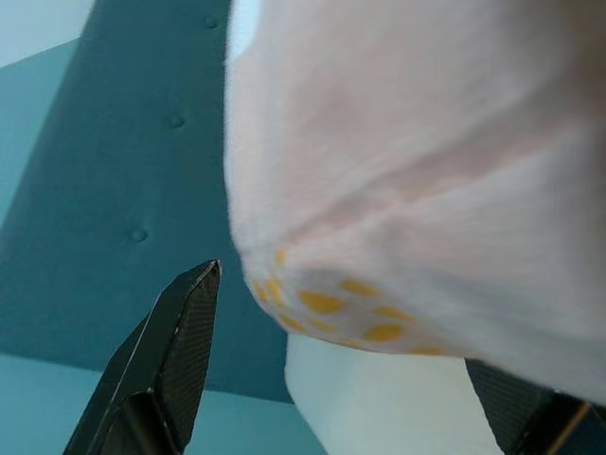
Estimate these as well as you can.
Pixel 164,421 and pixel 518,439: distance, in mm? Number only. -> 69
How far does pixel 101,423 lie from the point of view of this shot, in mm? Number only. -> 63
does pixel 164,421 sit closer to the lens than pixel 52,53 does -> yes
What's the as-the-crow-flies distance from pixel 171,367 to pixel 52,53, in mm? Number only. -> 988
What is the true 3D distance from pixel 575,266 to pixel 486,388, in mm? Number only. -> 34
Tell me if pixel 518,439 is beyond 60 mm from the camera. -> yes
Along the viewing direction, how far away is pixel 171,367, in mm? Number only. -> 75
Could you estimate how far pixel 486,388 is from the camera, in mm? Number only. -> 89
